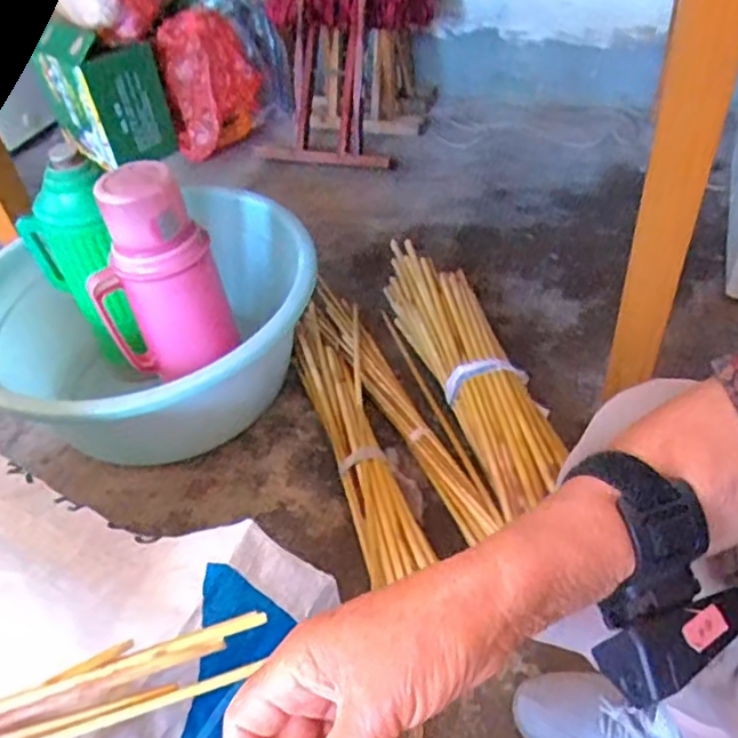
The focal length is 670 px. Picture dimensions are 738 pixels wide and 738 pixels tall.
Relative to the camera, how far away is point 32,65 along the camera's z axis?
139.6cm

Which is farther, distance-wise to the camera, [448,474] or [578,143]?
[578,143]

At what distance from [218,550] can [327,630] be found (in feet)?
0.928

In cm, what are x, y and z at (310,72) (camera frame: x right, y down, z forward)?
(-12.1, -61.1, 138.8)

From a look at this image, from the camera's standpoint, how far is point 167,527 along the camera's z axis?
2.755 feet

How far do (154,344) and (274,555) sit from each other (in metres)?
0.392

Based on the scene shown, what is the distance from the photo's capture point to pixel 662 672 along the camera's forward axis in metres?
0.280

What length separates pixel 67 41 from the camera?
1286 mm

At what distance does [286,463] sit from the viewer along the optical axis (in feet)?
2.929

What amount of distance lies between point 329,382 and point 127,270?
303mm

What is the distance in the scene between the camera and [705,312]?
0.926m

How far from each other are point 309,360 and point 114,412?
0.939ft

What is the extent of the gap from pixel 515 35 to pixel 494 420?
0.903 meters

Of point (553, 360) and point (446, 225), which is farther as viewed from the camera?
point (446, 225)

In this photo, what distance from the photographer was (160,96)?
1401 millimetres

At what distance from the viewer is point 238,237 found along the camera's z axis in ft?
3.405

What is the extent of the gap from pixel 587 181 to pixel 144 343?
0.817 meters

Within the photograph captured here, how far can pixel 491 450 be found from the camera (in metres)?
0.805

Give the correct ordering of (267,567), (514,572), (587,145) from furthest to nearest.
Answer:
(587,145) > (267,567) > (514,572)

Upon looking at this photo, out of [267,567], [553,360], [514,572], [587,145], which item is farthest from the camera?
[587,145]

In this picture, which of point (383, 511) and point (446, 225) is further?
point (446, 225)

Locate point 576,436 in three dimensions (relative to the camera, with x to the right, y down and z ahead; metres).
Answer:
(0.283, 0.093, 0.919)

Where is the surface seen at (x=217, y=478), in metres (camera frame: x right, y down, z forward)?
(-0.200, 0.144, 0.888)
